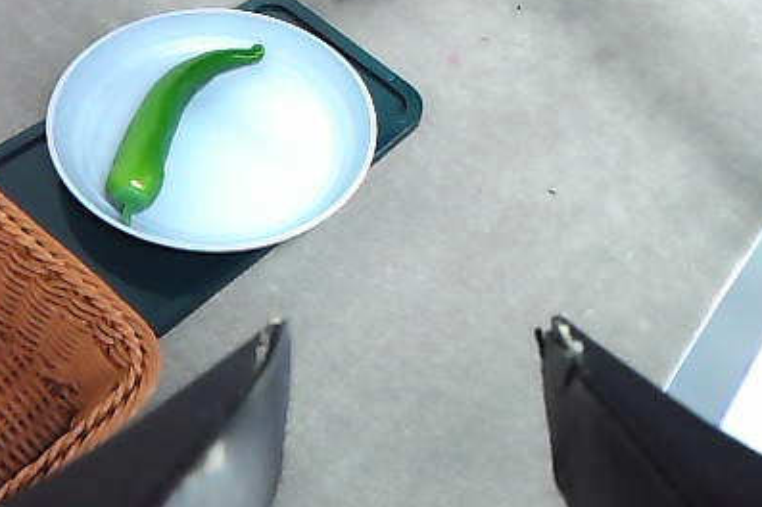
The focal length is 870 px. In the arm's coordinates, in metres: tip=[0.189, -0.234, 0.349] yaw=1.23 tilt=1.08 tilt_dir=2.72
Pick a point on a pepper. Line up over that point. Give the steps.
Pepper: pixel (139, 169)
Spot straight below the gripper: below the image
Error right in the image ≈ -0.125 m
Error up in the image ≈ 0.277 m
Image right, in the arm's axes = (cos(yaw), sin(yaw)) = (cos(1.23), sin(1.23)) = (0.334, 0.942)
Image up, in the arm's axes = (-sin(yaw), cos(yaw)) = (-0.942, 0.334)
Move = error right × image right + error up × image up = -0.125 × (0.334, 0.942) + 0.277 × (-0.942, 0.334) = (-0.303, -0.025) m
Goal = tip + move = (0.189, -0.234) + (-0.303, -0.025) = (-0.114, -0.259) m
Length of the move = √((-0.303)² + (-0.025)²) = 0.304 m
Lined up already (within 0.02 m)? 0.304 ≥ 0.02, so no
